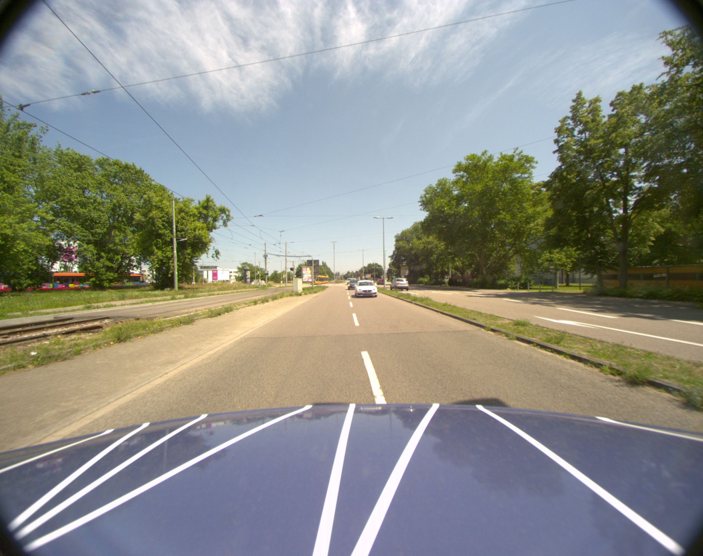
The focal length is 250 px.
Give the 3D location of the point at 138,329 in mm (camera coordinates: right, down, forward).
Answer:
(-6067, 1388, 6980)

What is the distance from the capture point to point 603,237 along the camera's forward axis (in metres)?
20.3

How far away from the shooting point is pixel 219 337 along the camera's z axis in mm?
7301

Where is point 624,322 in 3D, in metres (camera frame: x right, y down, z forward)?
(10.09, 1.55, 9.17)

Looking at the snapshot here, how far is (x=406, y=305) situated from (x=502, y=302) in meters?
6.98

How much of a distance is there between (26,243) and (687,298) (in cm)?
4749

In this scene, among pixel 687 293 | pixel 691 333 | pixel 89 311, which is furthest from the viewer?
pixel 687 293

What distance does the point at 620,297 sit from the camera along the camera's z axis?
57.4ft

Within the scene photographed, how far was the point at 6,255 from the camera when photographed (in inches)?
814

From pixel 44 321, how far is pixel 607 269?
35.2m

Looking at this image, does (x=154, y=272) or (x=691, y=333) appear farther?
(x=154, y=272)

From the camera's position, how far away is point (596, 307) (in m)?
14.0

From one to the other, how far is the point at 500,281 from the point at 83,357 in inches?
1421

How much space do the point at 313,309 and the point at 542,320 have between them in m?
10.6

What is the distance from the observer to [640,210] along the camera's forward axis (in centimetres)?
1715

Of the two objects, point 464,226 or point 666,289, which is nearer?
point 666,289

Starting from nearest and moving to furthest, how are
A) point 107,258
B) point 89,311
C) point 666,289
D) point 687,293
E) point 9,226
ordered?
point 89,311, point 687,293, point 666,289, point 9,226, point 107,258

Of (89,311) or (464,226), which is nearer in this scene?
(89,311)

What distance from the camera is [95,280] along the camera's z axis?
95.6 ft

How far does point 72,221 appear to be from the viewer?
31914mm

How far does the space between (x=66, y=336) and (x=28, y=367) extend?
4.39 metres

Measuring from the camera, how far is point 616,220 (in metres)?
20.2

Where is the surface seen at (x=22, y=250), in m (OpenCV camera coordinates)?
(-27.13, -2.44, 20.30)
